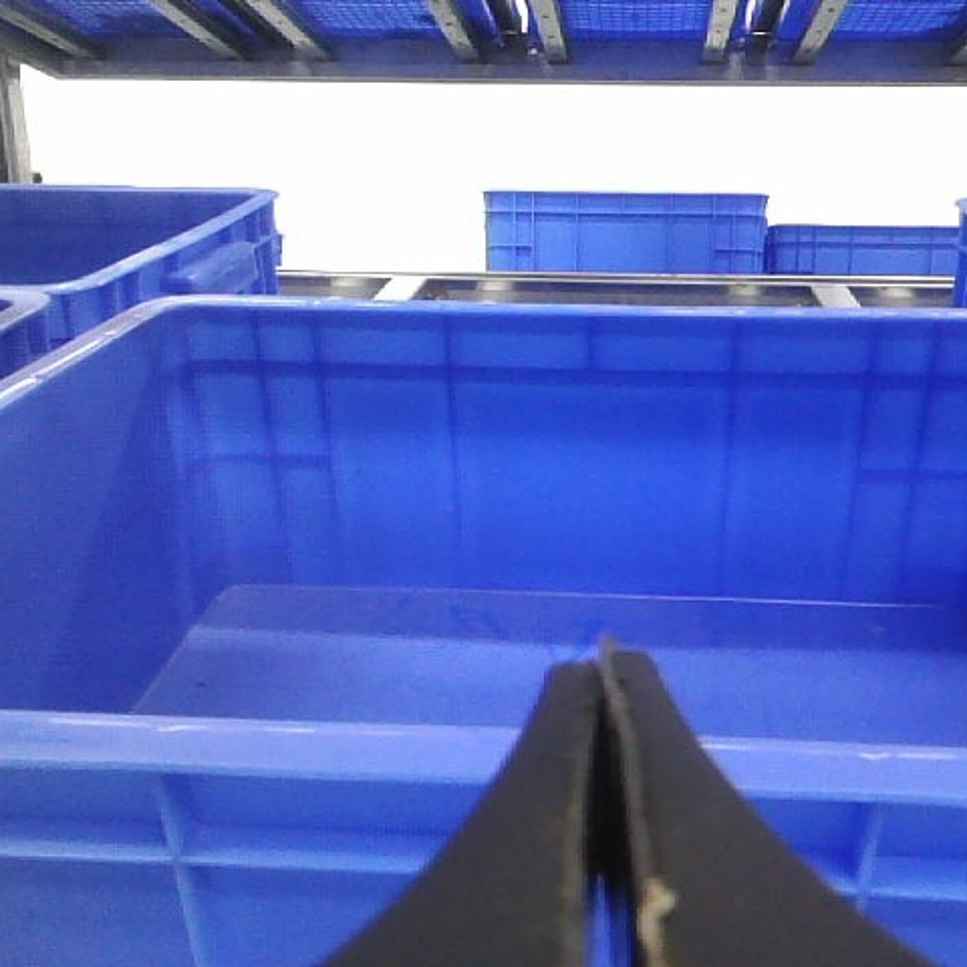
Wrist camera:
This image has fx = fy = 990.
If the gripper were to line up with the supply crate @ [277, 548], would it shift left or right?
left
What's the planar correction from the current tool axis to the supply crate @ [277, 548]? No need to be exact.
0.17 metres left, 0.16 metres down
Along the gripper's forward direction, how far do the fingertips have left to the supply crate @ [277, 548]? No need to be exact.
0.38 metres
